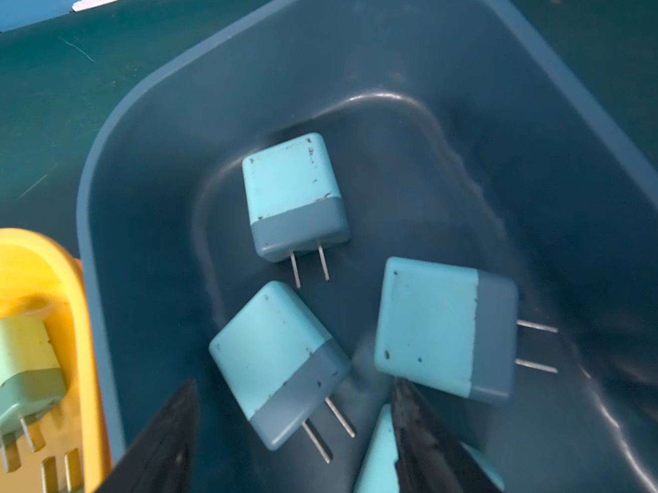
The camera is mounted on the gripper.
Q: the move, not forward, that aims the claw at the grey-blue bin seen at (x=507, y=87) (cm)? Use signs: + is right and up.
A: [7.1, 7.3]
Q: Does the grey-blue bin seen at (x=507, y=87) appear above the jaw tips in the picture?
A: yes
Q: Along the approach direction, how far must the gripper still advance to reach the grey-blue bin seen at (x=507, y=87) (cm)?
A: 6.1
